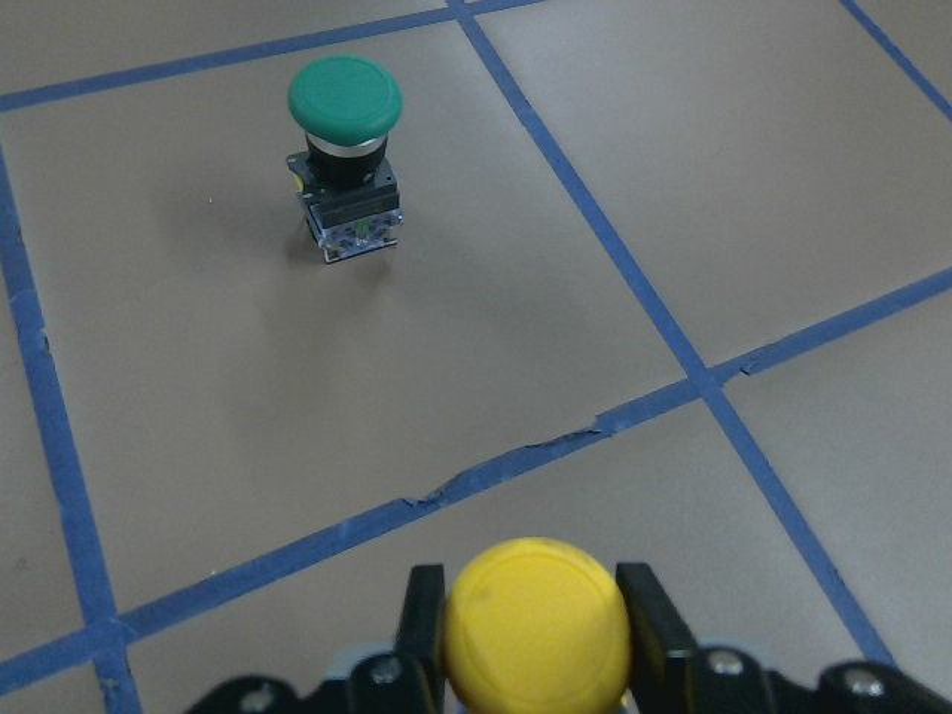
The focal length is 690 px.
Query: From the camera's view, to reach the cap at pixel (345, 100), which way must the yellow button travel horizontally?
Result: left
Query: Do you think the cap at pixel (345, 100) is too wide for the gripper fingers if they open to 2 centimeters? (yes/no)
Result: Yes
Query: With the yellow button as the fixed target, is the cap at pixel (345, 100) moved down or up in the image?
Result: down
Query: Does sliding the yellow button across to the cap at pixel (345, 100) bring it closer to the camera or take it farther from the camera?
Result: farther
